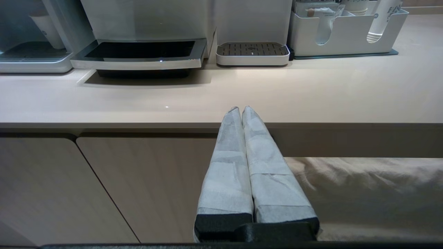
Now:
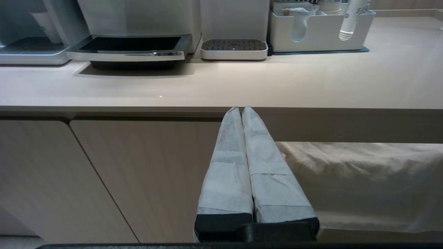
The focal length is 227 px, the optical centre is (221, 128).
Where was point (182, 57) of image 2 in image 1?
[199, 65]
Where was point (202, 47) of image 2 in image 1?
[218, 52]
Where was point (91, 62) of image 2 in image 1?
[97, 70]
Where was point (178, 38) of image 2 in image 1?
[192, 42]
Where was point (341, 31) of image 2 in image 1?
[369, 33]
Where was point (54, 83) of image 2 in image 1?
[57, 94]
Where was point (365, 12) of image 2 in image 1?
[398, 12]
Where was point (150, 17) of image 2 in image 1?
[161, 20]
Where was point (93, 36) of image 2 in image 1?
[99, 41]
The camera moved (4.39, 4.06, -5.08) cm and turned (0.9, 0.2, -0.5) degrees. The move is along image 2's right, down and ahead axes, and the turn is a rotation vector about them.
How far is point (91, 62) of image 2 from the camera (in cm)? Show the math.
In image 1: (97, 70)
Lens distortion: small
Corrected for the turn = (97, 70) rotated by (-0.9, -0.2, 0.5) degrees = (97, 73)
Shift in y = 73 - 62 = 11 px
Pixels from centre = 73 - 128 = -55 px
Depth = (focal length * move down - pixels from centre * move ahead) / shift = (227 * 4.06 - (-55) * (-5.08)) / 11 = (921.62 - 279.4) / 11 = 642.22 / 11 = 58.4 cm
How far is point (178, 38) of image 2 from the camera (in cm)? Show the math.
In image 1: (192, 42)
Lens distortion: small
Corrected for the turn = (192, 42) rotated by (-0.9, -0.2, 0.5) degrees = (192, 46)
Shift in x = 192 - 178 = 14 px
Pixels from centre = 192 - 221 = -29 px
Depth = (focal length * move right - pixels from centre * move ahead) / shift = (227 * 4.39 - (-29) * (-5.08)) / 14 = (996.53 - 147.32) / 14 = 849.21 / 14 = 60.7 cm
